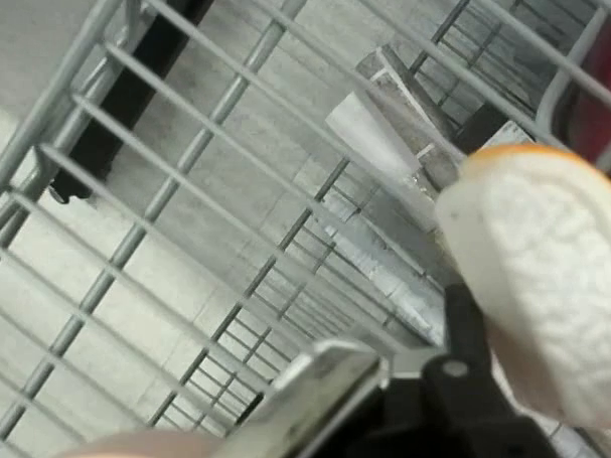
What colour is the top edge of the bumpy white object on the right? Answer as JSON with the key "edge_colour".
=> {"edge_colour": "orange"}
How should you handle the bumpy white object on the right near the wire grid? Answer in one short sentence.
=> Grip it gently and keep it from catching on the wires.
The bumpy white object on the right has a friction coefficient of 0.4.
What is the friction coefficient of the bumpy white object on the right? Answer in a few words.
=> It is 0.4.
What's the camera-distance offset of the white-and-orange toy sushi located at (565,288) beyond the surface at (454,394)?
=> Looks like 22 mm.
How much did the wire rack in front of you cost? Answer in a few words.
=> Can't tell from the photo.
